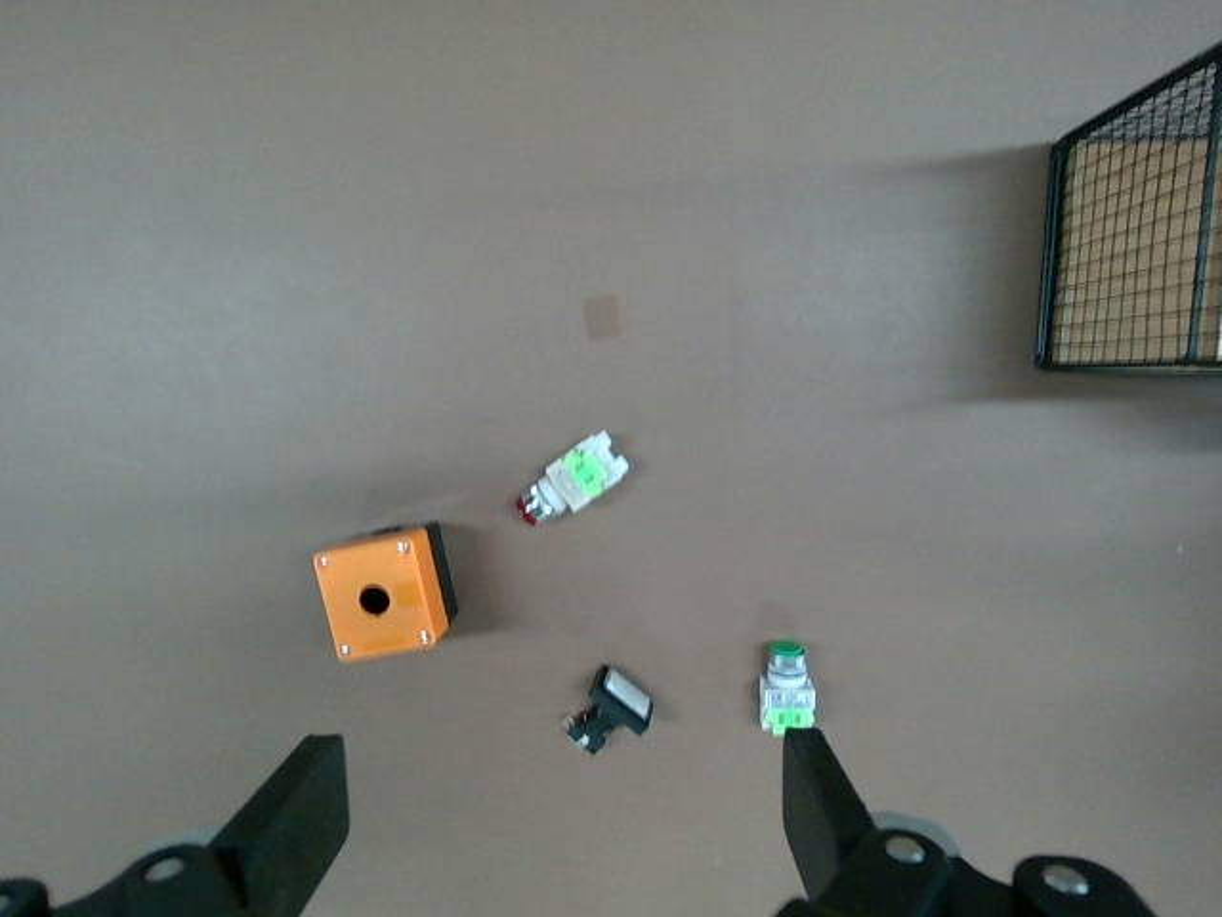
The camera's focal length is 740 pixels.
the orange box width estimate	87 mm
